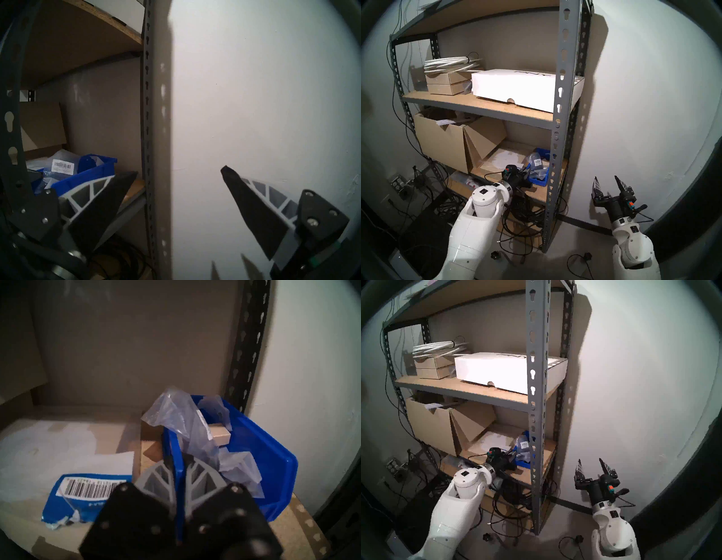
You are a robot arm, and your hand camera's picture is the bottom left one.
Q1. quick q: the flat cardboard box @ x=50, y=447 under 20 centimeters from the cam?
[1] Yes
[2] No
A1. 1

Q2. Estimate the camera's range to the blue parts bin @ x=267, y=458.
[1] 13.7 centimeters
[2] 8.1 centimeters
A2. 1

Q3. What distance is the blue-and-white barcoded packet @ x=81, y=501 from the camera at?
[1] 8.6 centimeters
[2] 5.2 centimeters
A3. 1

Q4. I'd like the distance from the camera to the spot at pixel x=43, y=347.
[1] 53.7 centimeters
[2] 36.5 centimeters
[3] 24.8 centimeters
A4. 3

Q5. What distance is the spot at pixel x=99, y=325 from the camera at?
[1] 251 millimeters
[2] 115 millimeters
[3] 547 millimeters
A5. 1

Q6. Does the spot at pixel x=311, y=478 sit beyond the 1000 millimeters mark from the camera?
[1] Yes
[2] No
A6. 2

